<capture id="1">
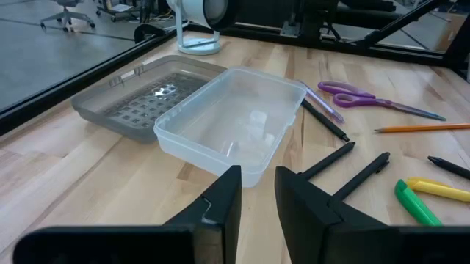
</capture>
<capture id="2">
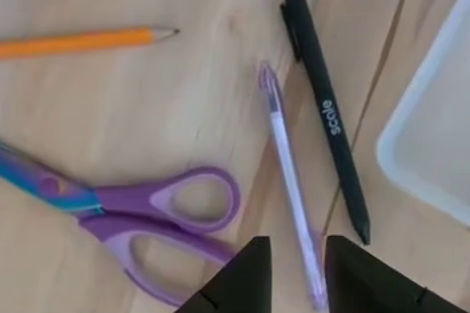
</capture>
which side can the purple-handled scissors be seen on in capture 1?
right
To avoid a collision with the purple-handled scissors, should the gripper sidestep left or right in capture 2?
right
